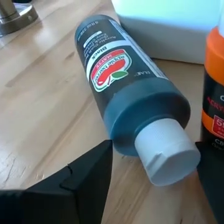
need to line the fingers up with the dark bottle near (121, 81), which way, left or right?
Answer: Left.
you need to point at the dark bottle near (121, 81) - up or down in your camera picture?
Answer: Up.
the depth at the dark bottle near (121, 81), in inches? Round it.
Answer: 4 in.
